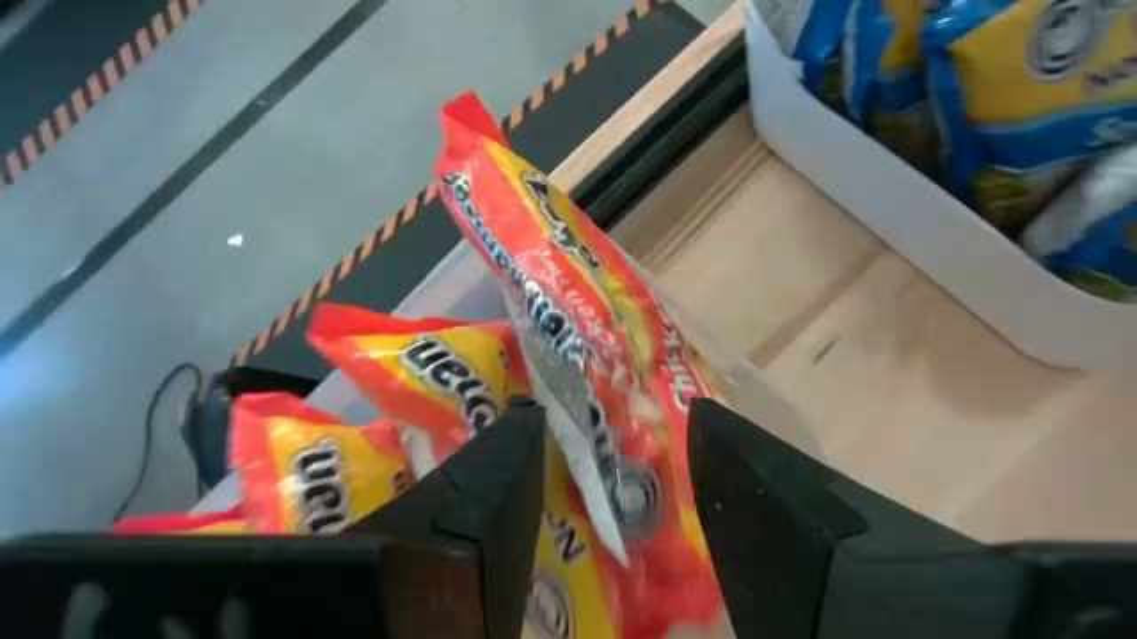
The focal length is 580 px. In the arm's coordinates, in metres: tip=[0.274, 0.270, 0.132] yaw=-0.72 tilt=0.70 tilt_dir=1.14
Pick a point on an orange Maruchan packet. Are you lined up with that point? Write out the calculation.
Orange Maruchan packet: pixel (617, 382)
Going straight down, the gripper lands at: (648, 446)
Gap right in the image ≈ -0.007 m
Gap up in the image ≈ 0.015 m
Image right, in the arm's axes = (cos(yaw), sin(yaw)) = (cos(-0.72), sin(-0.72)) = (0.752, -0.659)
Image up, in the arm's axes = (-sin(yaw), cos(yaw)) = (0.659, 0.752)
Move = gap right × image right + gap up × image up = -0.007 × (0.752, -0.659) + 0.015 × (0.659, 0.752) = (0.005, 0.016) m
Goal = tip + move = (0.274, 0.270) + (0.005, 0.016) = (0.279, 0.286) m
Length of the move = √(0.005² + 0.016²) = 0.017 m
Lined up (within 0.02 m)? 0.017 < 0.02, so yes
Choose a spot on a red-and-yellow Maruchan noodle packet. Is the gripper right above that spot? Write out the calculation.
Red-and-yellow Maruchan noodle packet: pixel (322, 469)
Going straight down, the gripper lands at: (648, 446)
Gap right in the image ≈ -0.094 m
Gap up in the image ≈ -0.004 m
Image right, in the arm's axes = (cos(yaw), sin(yaw)) = (cos(-0.72), sin(-0.72)) = (0.752, -0.659)
Image up, in the arm's axes = (-sin(yaw), cos(yaw)) = (0.659, 0.752)
Move = gap right × image right + gap up × image up = -0.094 × (0.752, -0.659) + (-0.004) × (0.659, 0.752) = (-0.073, 0.059) m
Goal = tip + move = (0.274, 0.270) + (-0.073, 0.059) = (0.201, 0.329) m
Length of the move = √((-0.073)² + 0.059²) = 0.094 m
Lined up (within 0.02 m)? 0.094 ≥ 0.02, so no
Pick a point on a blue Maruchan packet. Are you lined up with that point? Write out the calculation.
Blue Maruchan packet: pixel (1033, 59)
Going straight down, the gripper lands at: (648, 446)
Gap right in the image ≈ 0.109 m
Gap up in the image ≈ 0.102 m
Image right, in the arm's axes = (cos(yaw), sin(yaw)) = (cos(-0.72), sin(-0.72)) = (0.752, -0.659)
Image up, in the arm's axes = (-sin(yaw), cos(yaw)) = (0.659, 0.752)
Move = gap right × image right + gap up × image up = 0.109 × (0.752, -0.659) + 0.102 × (0.659, 0.752) = (0.149, 0.005) m
Goal = tip + move = (0.274, 0.270) + (0.149, 0.005) = (0.423, 0.275) m
Length of the move = √(0.149² + 0.005²) = 0.149 m
Lined up (within 0.02 m)? 0.149 ≥ 0.02, so no
